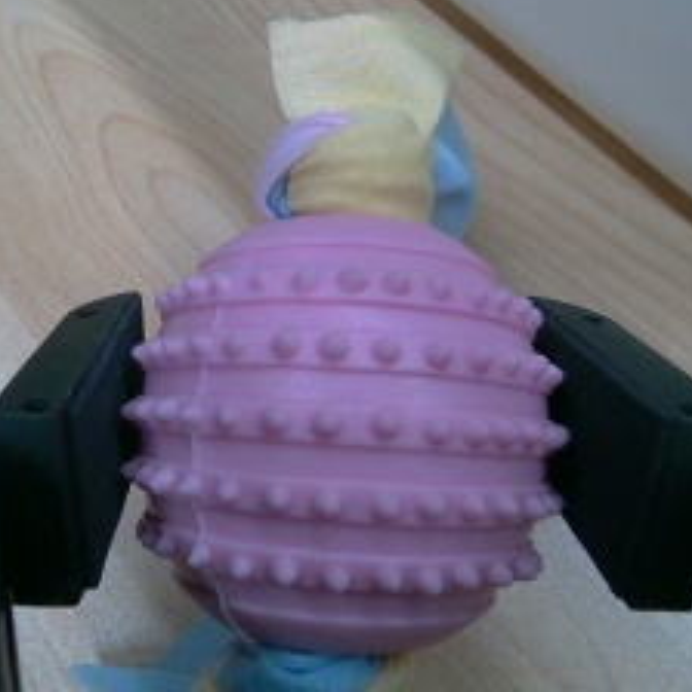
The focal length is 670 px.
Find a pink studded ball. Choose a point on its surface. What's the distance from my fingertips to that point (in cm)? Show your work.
Where the fingertips would meet: pixel (330, 360), depth ≈ 11.2 cm
Pink studded ball: pixel (353, 437), depth ≈ 6.5 cm
Forward = object depth − fingertip depth = 6.5 − 11.2 = -4.7 cm
Right of the fingertips ≈ -0.1 cm
Down from the fingertips ≈ 0.5 cm
Total distance = √(forward² + right² + down²) = √((-4.7)² + (-0.1)² + 0.5²) = 4.7 cm
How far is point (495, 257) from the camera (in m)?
0.156
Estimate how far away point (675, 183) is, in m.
0.153
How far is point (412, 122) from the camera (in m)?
0.088
